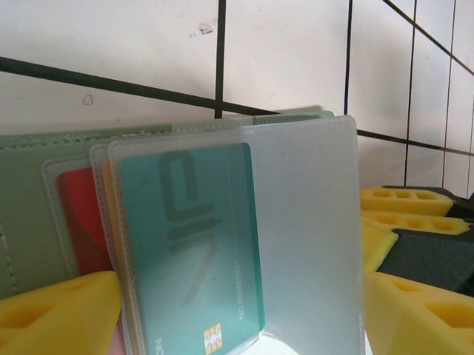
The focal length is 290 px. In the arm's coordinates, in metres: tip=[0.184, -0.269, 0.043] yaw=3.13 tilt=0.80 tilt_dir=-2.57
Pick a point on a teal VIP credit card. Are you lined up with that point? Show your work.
Teal VIP credit card: pixel (189, 200)
Where the gripper would land if lowered vertically: (202, 267)
Offset right in the picture ≈ -0.005 m
Offset up in the picture ≈ 0.026 m
Picture right, in the arm's axes = (cos(yaw), sin(yaw)) = (cos(3.13), sin(3.13)) = (-1.000, 0.012)
Picture up, in the arm's axes = (-sin(yaw), cos(yaw)) = (-0.012, -1.000)
Move = offset right · picture right + offset up · picture up = -0.005 · (-1.000, 0.012) + 0.026 · (-0.012, -1.000) = (0.005, -0.026) m
Goal = tip + move = (0.184, -0.269) + (0.005, -0.026) = (0.189, -0.295) m
Distance to move = √(0.005² + (-0.026)²) = 0.026 m
Lined up (within 0.02 m)? 0.026 ≥ 0.02, so no
